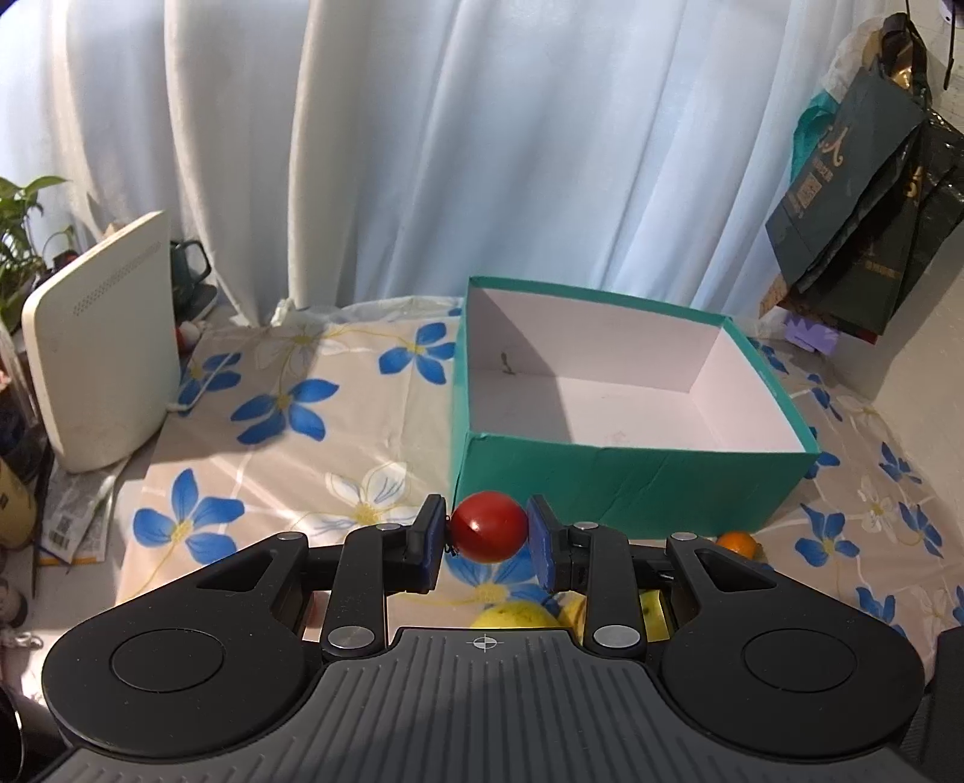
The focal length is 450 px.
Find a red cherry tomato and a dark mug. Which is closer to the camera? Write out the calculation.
Red cherry tomato: at (487, 526), depth ≈ 13.4 cm
Dark mug: at (185, 278), depth ≈ 48.0 cm
Depths: 13.4 < 48.0
Closer to the camera: red cherry tomato
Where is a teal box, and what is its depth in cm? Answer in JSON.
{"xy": [640, 414], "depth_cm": 46.3}
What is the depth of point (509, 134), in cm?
47.9
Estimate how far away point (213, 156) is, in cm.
37.9
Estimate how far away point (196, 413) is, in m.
0.372
